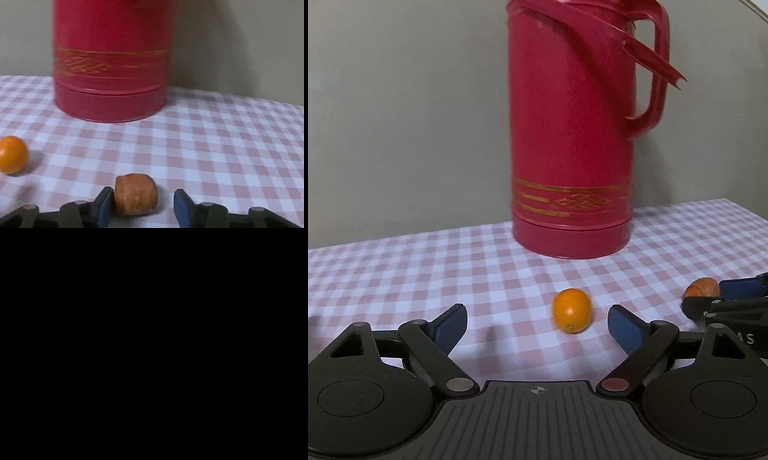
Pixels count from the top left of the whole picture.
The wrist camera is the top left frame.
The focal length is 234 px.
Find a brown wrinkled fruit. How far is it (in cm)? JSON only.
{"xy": [135, 194], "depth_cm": 13.3}
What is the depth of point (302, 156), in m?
0.236
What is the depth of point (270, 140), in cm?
25.8
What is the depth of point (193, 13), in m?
0.313
